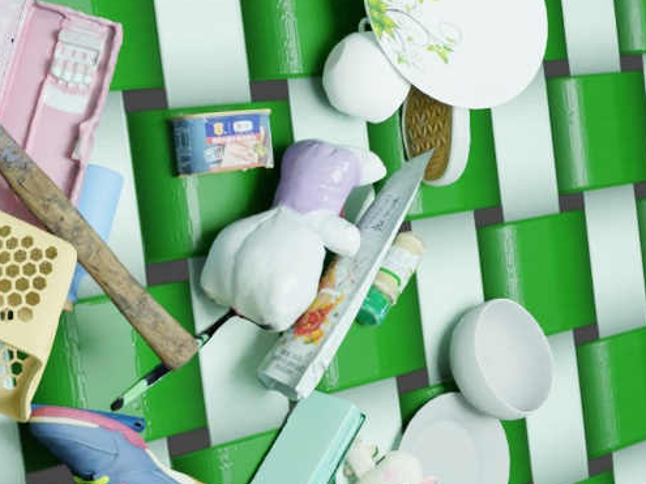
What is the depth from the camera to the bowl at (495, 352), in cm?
134.9
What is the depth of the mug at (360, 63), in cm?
125.1
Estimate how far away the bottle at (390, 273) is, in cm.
128.7
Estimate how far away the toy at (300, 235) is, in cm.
115.4
